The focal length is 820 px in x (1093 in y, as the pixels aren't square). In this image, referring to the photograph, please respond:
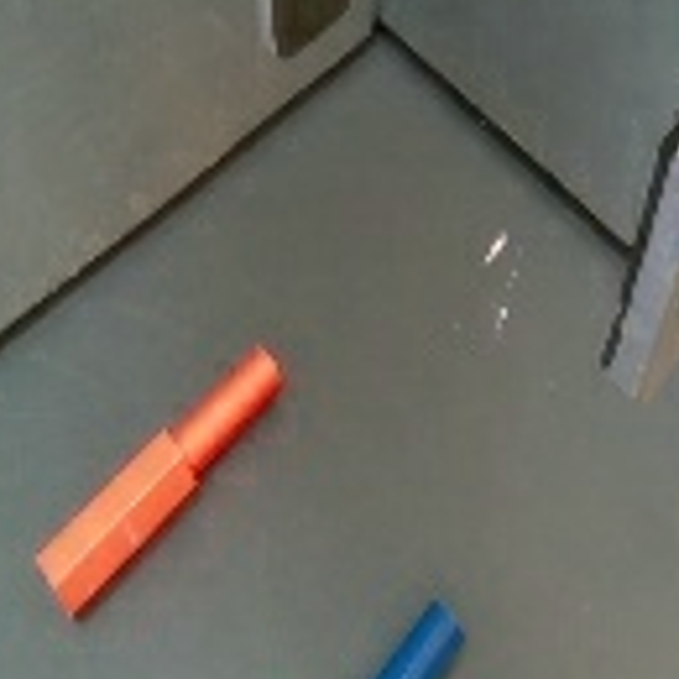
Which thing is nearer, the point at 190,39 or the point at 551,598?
the point at 551,598

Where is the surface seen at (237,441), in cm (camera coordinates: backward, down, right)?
(-33.0, 3.0, -4.0)

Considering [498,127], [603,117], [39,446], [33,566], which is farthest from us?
[498,127]

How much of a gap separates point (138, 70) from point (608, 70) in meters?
0.211

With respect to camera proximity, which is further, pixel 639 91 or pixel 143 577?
pixel 639 91

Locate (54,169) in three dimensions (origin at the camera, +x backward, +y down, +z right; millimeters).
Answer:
(-359, -55, -121)

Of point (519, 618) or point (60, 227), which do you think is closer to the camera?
point (519, 618)

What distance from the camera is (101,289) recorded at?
1.211 ft

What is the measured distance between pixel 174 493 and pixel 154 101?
0.143 m

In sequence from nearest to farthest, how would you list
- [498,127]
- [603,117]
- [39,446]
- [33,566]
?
[33,566], [39,446], [603,117], [498,127]

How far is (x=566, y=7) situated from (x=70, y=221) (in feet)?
0.769

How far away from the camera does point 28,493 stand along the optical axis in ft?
1.069

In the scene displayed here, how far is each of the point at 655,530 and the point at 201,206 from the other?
0.227 m

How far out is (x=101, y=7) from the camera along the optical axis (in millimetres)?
363

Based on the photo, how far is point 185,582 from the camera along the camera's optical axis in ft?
0.999

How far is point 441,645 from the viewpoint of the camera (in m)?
0.270

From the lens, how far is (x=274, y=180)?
392mm

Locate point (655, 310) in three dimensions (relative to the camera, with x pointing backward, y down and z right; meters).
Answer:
(-0.118, -0.003, 0.047)

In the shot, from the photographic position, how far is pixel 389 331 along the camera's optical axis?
0.348 metres

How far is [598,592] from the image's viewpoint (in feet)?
0.954

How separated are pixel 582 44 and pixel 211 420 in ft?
0.684

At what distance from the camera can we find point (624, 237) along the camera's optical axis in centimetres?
35.5
